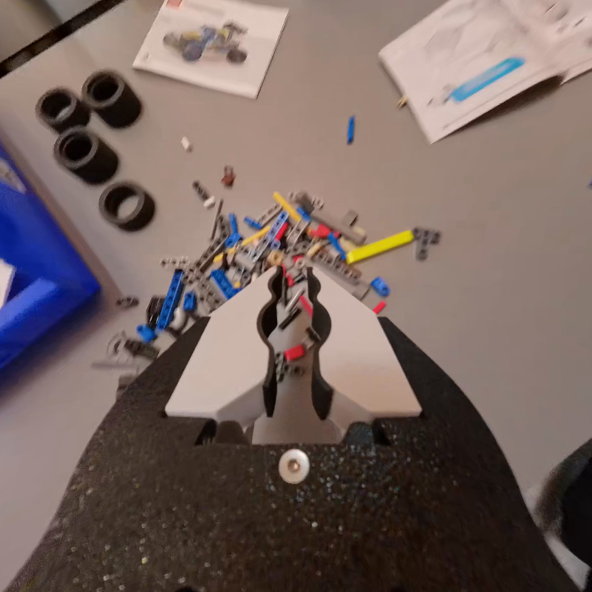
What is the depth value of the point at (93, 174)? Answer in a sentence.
The depth is 22.3 cm.
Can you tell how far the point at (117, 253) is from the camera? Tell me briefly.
Somewhere near 22.2 cm.
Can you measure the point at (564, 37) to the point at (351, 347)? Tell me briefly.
Estimated: 36.7 cm.
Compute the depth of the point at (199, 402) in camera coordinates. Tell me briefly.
6.6 cm or so.
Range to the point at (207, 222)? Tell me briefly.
About 22.1 cm.
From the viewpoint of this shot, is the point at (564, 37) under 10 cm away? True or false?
false
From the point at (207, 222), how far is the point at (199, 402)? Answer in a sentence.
It comes to 18.9 cm.
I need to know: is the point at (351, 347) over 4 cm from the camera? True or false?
true
